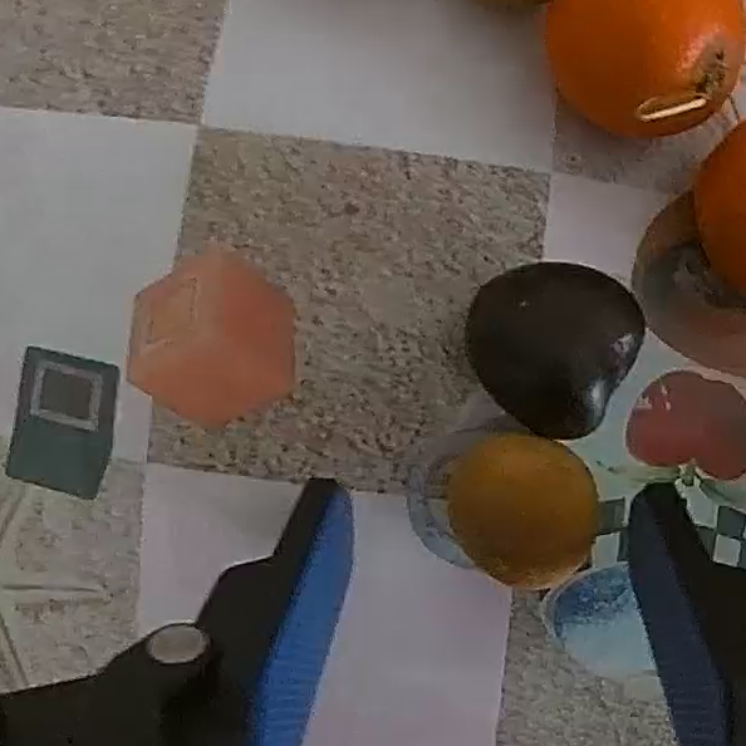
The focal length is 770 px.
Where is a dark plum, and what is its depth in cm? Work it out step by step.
Location: (555, 348)
Edge pixels: (469, 302), (621, 382)
Span in pixels = sqrt((621 - 469)^2 + (382 - 302)^2) = 172 px
Actual span: about 2.7 cm
Depth = focal length * actual span / span in pixels = 770 * 2.7 / 172 = 12.1 cm
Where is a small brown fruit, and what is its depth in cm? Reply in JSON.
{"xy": [521, 511], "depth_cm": 11.5}
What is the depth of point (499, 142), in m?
0.14
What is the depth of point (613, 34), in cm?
11.9
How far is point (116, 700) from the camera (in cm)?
6.4
